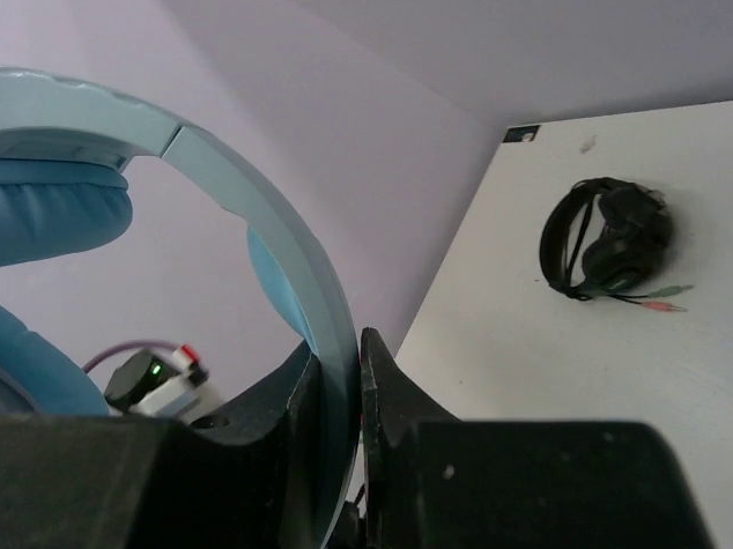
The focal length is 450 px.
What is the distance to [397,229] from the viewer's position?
98.5 centimetres

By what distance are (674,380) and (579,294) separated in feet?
0.510

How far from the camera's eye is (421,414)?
0.260ft

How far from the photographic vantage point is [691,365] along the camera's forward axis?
1.501 feet

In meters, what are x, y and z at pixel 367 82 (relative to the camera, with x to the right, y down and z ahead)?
(0.001, -0.378, 0.897)

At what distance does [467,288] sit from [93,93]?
81.3 cm

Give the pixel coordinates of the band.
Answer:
(297, 246)

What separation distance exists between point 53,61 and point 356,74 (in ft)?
1.699

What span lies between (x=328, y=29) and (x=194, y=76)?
0.864ft

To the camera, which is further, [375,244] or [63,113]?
[375,244]

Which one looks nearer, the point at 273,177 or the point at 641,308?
the point at 641,308

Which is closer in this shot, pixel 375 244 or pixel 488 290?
pixel 488 290

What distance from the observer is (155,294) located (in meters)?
0.856

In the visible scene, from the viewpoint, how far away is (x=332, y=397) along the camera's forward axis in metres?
0.113

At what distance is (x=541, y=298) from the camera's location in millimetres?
684

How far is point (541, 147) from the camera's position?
834mm

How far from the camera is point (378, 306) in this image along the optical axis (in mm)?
1014

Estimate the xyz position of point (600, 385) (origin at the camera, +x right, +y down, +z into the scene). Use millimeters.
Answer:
(283, 134, 540)
